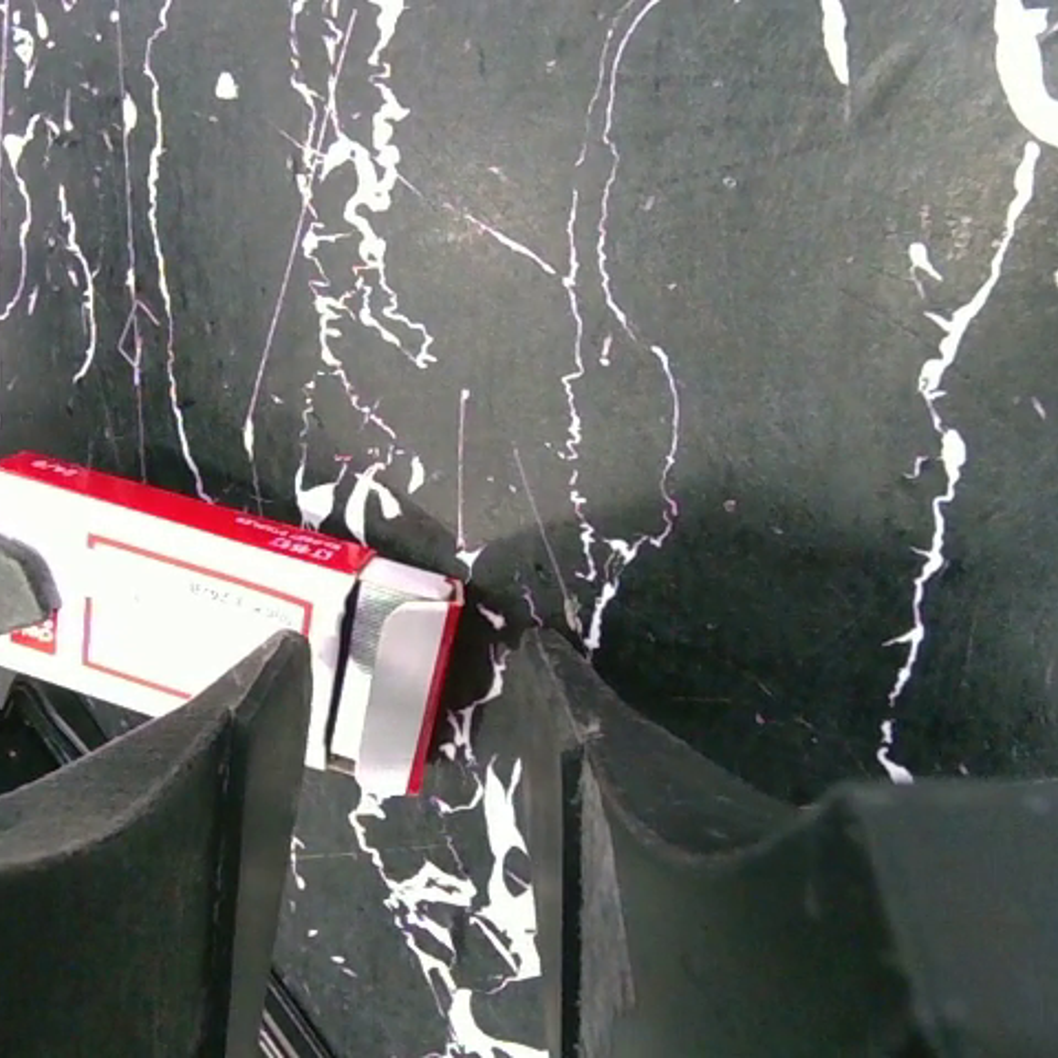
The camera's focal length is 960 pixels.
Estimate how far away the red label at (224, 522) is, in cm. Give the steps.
Actual span ≈ 6.7 cm
Endpoints: (3, 459), (364, 562)
Span in pixels = √((364 - 3)² + (562 - 459)²) = 375 px
Depth = focal length × actual span / span in pixels = 960 × 6.7 / 375 = 17.2 cm
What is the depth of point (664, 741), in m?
0.10
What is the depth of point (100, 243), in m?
0.19
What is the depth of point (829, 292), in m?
0.12
